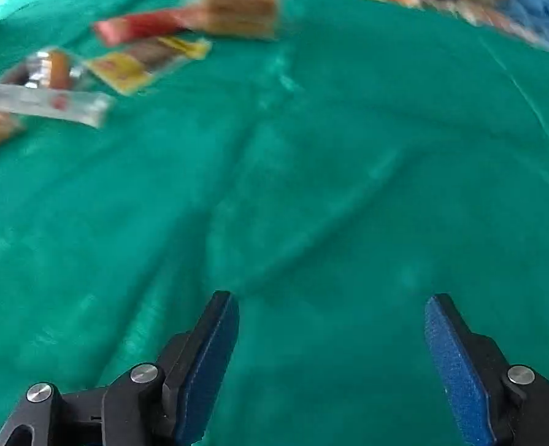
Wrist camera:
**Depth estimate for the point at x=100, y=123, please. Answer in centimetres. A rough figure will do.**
20 centimetres

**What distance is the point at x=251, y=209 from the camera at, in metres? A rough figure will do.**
0.16 metres

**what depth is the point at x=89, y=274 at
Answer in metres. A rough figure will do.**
0.13 metres

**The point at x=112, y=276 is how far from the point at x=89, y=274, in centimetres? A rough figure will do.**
1 centimetre

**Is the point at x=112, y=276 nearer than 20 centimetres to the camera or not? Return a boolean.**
True

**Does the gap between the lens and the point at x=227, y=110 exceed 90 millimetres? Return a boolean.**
True

